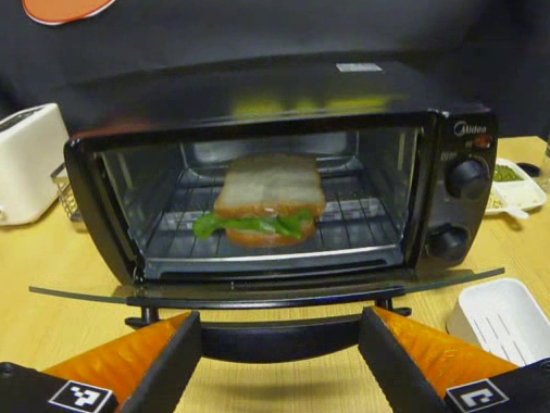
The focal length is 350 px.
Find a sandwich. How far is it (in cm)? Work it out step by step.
Position in the image: (272, 202)
Edge pixels: (215, 200), (325, 200)
Apparent span = 325 - 215 = 110 px
True span ~ 9.7 cm
Depth = focal length * true span / apparent span = 350 * 9.7 / 110 = 30.9 cm
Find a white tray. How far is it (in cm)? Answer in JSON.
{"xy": [499, 320], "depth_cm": 23.5}
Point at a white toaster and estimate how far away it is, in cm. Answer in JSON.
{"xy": [11, 153], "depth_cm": 37.7}
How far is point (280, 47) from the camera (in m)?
0.607
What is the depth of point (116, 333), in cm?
26.2
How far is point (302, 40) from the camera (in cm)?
60.3
